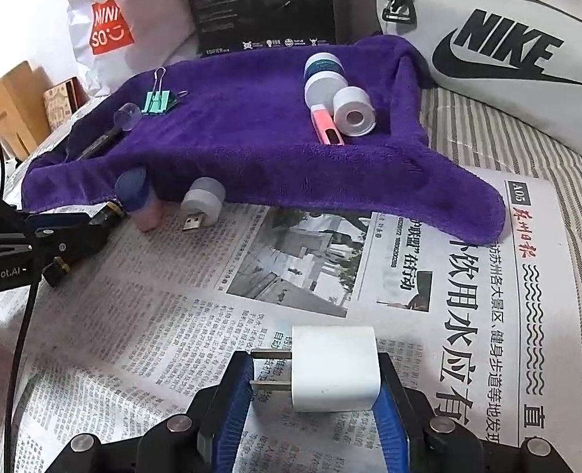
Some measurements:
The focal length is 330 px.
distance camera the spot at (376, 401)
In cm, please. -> 9.3 cm
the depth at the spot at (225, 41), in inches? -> 16.7 in
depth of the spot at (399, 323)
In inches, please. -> 5.3 in
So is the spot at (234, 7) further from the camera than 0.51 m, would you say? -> no
